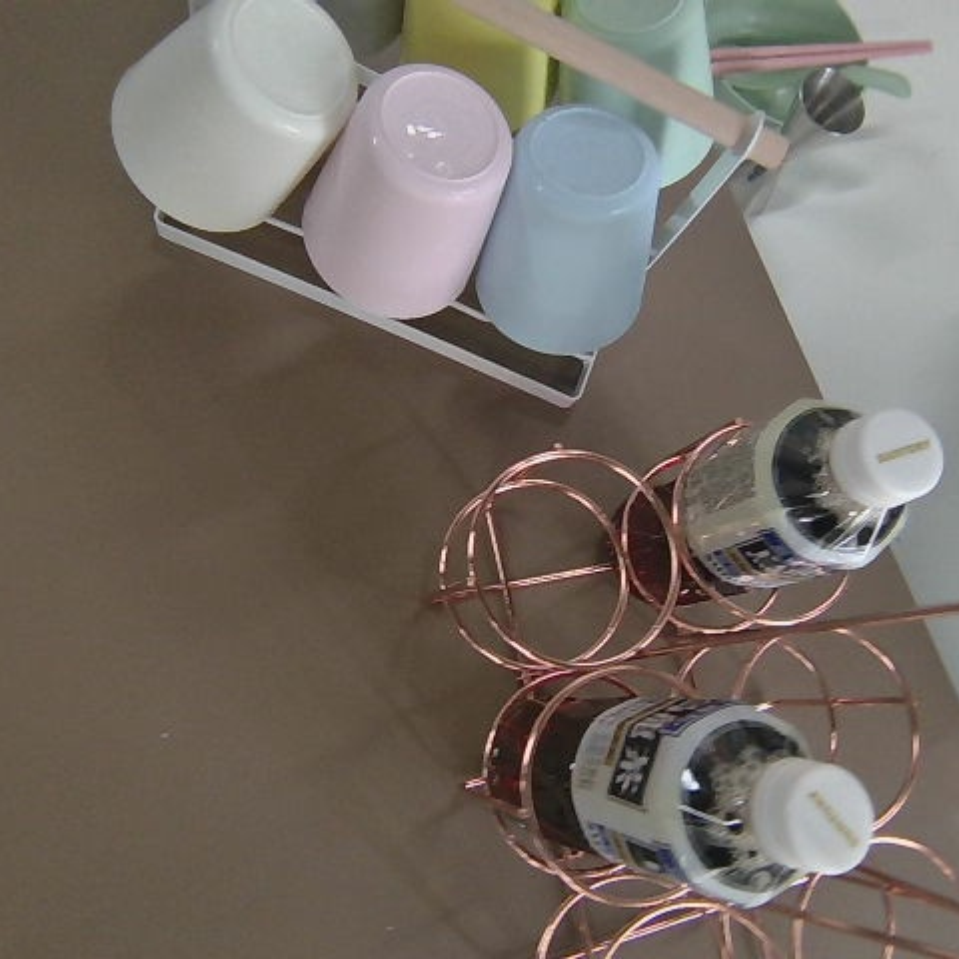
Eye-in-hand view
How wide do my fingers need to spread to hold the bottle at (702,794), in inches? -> about 2.4 in
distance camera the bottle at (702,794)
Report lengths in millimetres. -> about 299 mm
